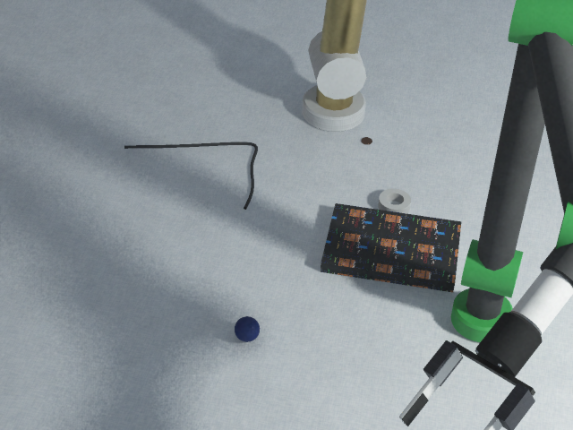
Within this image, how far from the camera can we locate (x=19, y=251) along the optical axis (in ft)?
5.894

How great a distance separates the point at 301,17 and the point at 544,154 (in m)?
0.663

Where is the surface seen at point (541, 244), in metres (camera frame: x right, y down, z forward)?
(0.443, 0.051, 1.842)

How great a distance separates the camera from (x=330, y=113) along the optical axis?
205.1 centimetres

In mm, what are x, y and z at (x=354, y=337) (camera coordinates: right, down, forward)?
(107, 193, 1671)

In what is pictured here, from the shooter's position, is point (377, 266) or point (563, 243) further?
point (377, 266)

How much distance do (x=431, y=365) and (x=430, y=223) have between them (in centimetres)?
61.1

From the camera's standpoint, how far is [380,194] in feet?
6.233

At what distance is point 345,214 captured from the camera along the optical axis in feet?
6.078

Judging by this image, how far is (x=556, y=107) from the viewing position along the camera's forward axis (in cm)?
128.7

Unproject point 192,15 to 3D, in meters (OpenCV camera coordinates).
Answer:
(-0.209, -0.446, 2.369)

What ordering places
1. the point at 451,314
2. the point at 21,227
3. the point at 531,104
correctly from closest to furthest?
the point at 531,104 → the point at 451,314 → the point at 21,227

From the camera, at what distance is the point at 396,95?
85.09 inches

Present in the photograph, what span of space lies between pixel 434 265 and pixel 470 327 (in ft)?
0.491

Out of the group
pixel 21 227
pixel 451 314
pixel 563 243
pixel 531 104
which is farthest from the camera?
pixel 21 227

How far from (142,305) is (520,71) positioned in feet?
2.358

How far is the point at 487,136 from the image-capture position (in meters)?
2.066

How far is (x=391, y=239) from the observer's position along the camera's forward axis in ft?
5.931

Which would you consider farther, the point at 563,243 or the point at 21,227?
the point at 21,227

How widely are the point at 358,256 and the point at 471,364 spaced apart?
26.8 centimetres

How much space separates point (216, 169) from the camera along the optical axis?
197.0cm

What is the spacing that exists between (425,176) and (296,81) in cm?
38.1
